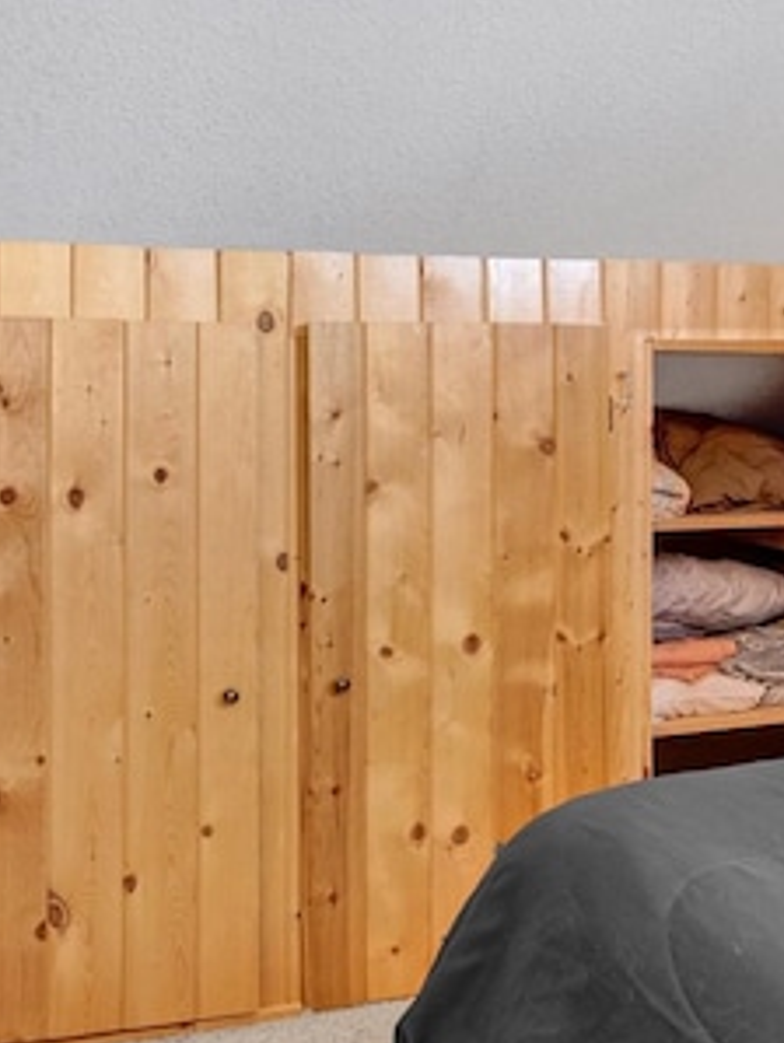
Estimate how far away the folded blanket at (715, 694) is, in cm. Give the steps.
Opposite edges: (650, 700), (766, 689)
Real size ≈ 28.0 cm
Apparent size = √((766 − 650)² + (700 − 689)²) = 117 px
Focal length ≈ 1270 px
Depth = focal length × real size ÷ apparent size = 1270 × 28.0 ÷ 117 = 303.9 cm
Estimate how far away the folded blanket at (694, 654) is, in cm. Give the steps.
Opposite edges: (650, 656), (735, 653)
Real size ≈ 20.9 cm
Apparent size = √((735 − 650)² + (656 − 653)²) = 85 px
Depth = focal length × real size ÷ apparent size = 1270 × 20.9 ÷ 85 = 312.3 cm
